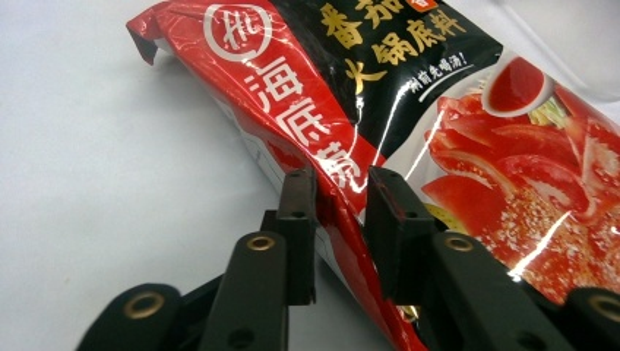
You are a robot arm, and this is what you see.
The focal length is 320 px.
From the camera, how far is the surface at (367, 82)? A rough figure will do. roughly 0.14 m
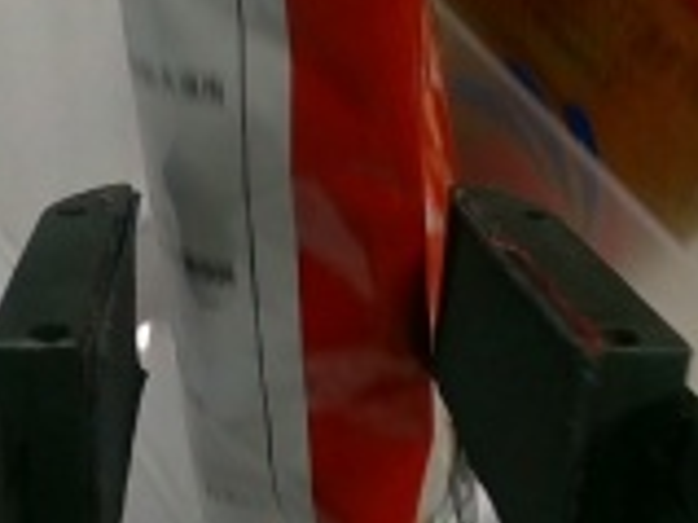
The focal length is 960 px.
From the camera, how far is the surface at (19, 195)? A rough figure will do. roughly 0.20 m
